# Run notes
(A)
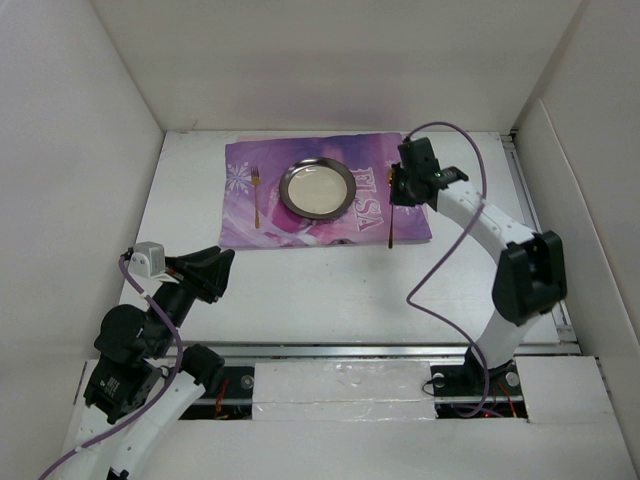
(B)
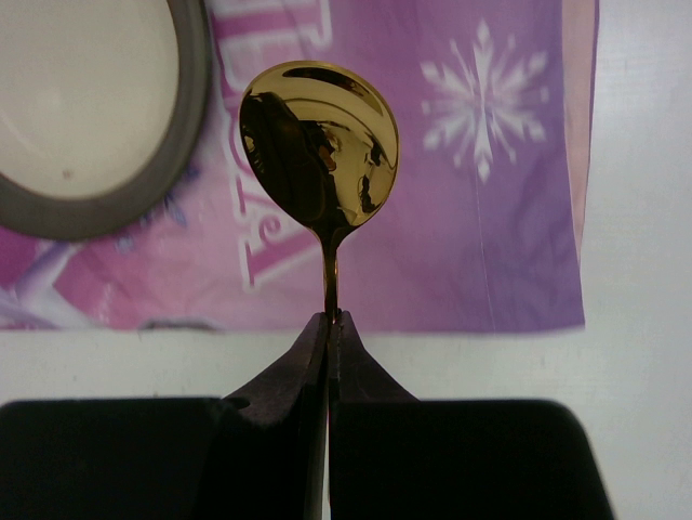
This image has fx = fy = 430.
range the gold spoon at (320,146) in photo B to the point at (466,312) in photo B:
6.5 in.
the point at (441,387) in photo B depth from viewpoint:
10.9 in.
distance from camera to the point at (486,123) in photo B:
9.2 in.
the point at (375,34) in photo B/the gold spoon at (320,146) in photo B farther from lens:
The point at (375,34) in photo B.
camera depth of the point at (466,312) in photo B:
9.8 in.
